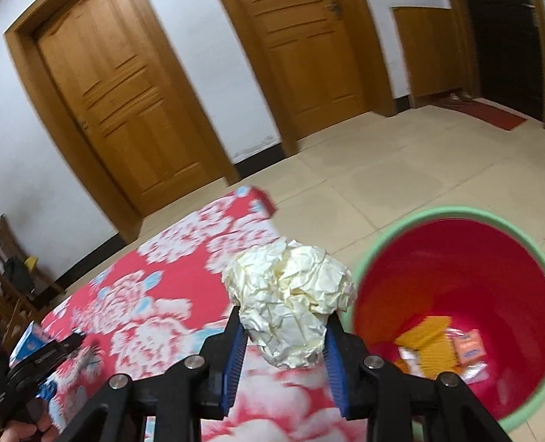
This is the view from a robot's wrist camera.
the surface at (135, 331) distance from viewpoint: 26.4 cm
the surface at (465, 306) distance from viewpoint: 30.7 cm
distance from camera to the surface at (314, 314): 9.7 cm
depth of the surface at (357, 129): 177.9 cm
